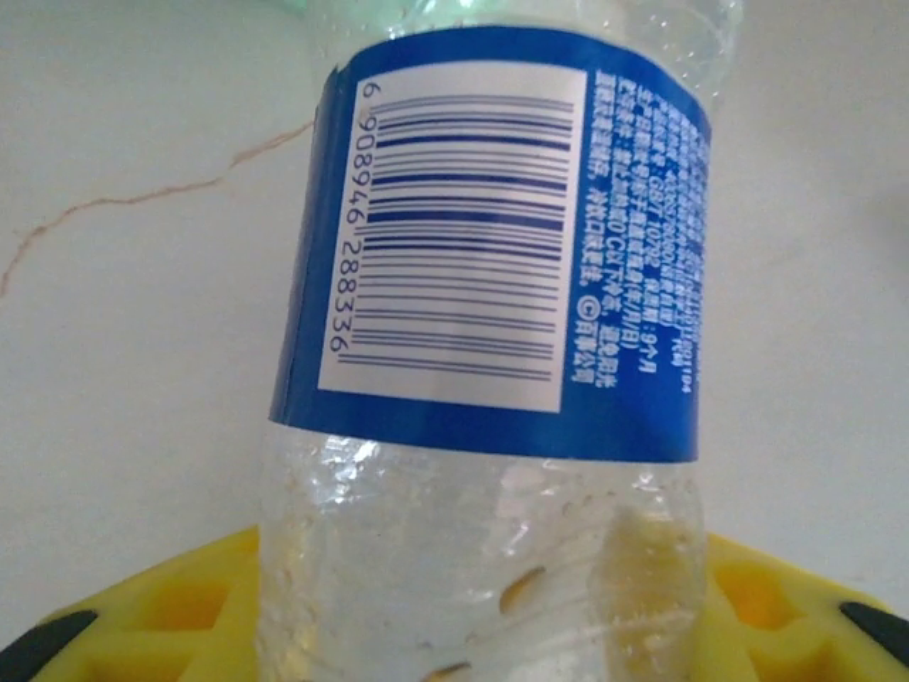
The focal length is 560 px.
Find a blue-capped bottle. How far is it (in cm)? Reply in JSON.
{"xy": [480, 500], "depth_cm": 5.2}
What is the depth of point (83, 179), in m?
0.122
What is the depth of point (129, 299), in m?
0.120
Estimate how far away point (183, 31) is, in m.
0.136
